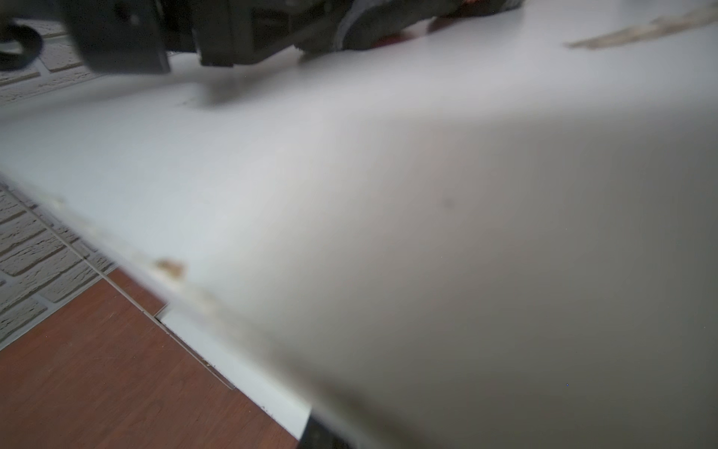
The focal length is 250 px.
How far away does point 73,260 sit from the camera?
586 mm

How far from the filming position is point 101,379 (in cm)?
39.7

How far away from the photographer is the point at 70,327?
0.488m

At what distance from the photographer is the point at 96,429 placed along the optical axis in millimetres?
347

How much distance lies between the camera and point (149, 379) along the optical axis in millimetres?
383

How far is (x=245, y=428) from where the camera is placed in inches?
12.39

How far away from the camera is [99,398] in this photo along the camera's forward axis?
1.237 ft

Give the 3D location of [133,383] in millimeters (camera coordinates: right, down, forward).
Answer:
(-329, 230, 383)

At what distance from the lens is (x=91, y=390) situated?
1.274 ft

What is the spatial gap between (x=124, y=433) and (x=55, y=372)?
0.702 ft

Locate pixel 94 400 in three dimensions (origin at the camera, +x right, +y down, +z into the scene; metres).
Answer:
(-0.384, 0.250, 0.377)

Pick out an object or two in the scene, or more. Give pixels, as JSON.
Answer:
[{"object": "white top board", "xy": [350, 175]}]
